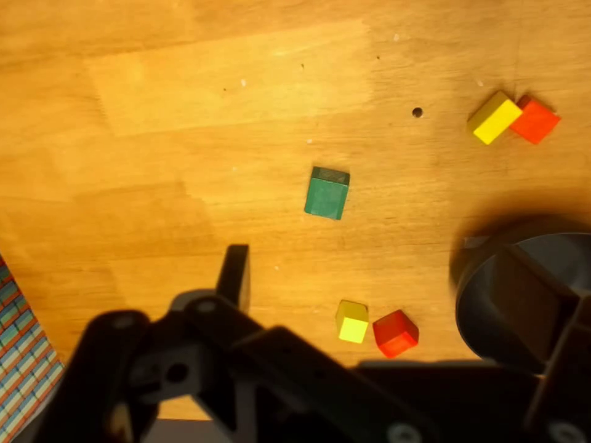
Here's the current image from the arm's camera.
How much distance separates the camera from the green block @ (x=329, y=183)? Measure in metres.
The depth is 0.426 metres.
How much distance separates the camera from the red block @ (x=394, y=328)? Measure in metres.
The depth is 0.512 metres.
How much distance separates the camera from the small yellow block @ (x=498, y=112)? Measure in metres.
The depth is 0.370 metres.
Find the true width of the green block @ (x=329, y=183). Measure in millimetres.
I'd estimate 36 millimetres.
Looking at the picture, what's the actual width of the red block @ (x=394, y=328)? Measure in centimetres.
I'd estimate 4.7 centimetres.
